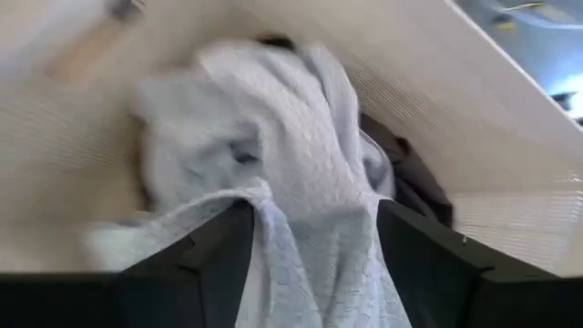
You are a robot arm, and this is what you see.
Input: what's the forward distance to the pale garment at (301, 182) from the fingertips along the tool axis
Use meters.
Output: Depth-wise, along the approach, the pale garment at (301, 182) lies in front of the fingers by 0.027 m.
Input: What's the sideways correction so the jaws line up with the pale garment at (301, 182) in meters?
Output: The side-to-side move that centers the gripper on the pale garment at (301, 182) is 0.005 m left.
